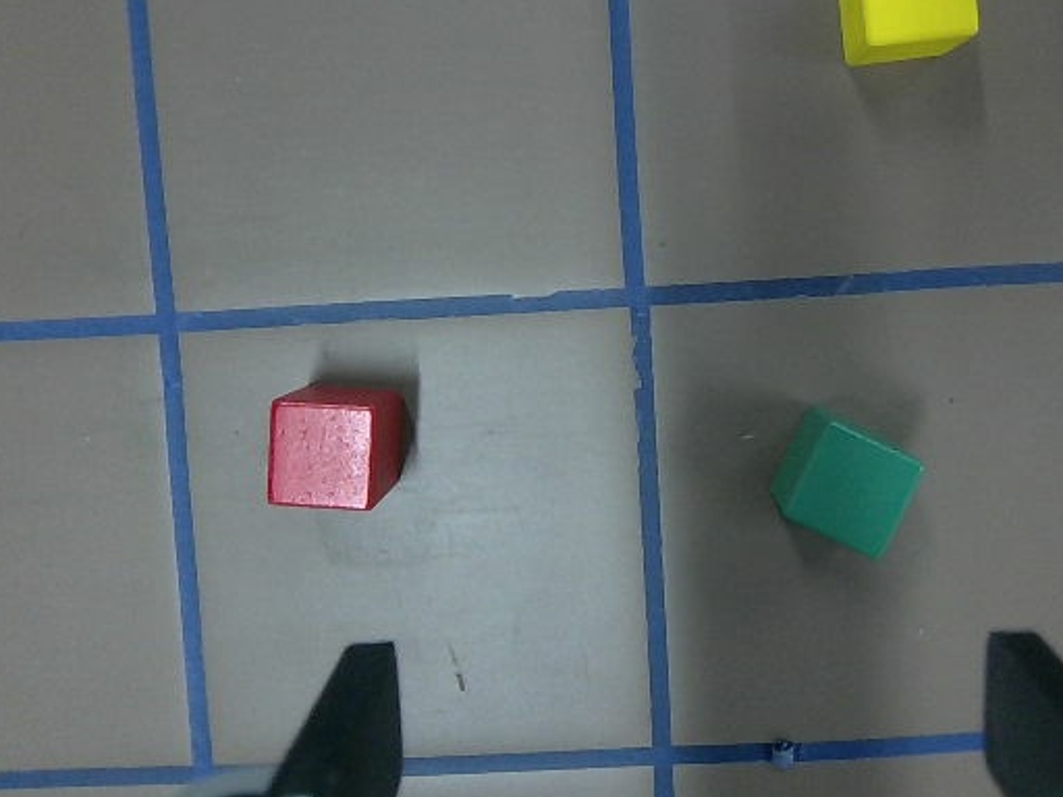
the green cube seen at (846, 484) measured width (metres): 0.06
